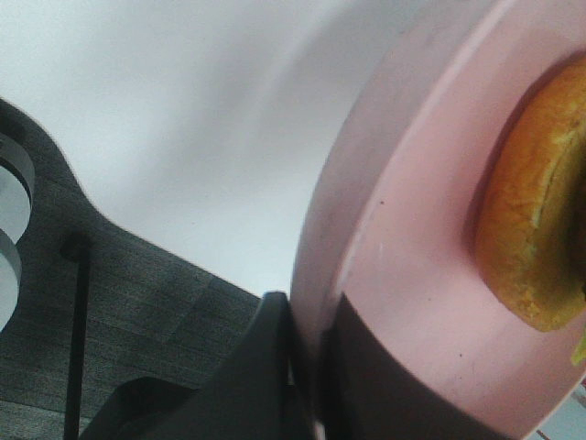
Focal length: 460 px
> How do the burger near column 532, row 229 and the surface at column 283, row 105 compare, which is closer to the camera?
burger near column 532, row 229
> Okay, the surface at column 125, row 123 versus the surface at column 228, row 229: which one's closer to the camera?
surface at column 125, row 123
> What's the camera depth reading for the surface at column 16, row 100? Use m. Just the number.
0.174
